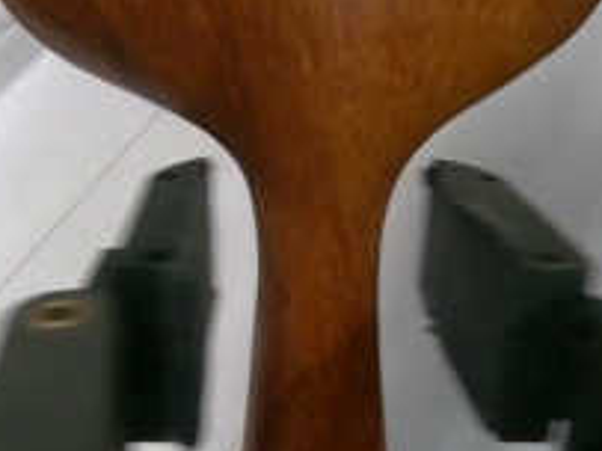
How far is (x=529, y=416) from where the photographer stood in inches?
3.40

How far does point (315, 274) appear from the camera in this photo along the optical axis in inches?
3.78

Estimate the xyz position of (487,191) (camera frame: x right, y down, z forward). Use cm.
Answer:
(3.0, -0.5, 10.4)

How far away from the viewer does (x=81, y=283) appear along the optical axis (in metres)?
0.204

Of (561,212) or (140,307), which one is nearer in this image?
(140,307)

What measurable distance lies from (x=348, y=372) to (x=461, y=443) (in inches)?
4.30

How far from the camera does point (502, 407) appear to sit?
86mm

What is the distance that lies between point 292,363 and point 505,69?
5.9 cm

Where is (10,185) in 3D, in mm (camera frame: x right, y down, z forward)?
(-102, -14, 222)

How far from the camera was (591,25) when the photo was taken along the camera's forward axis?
280 millimetres

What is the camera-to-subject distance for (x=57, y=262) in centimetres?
20.8

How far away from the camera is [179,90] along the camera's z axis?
0.099 metres

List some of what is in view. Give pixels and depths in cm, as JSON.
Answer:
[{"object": "handle", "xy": [318, 366], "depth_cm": 9.2}]

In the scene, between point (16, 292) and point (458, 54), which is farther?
point (16, 292)

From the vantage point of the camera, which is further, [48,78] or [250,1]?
[48,78]

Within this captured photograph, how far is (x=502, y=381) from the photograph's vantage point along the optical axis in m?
0.086

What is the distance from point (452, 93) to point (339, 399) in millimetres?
51

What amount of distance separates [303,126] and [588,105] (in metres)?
0.197
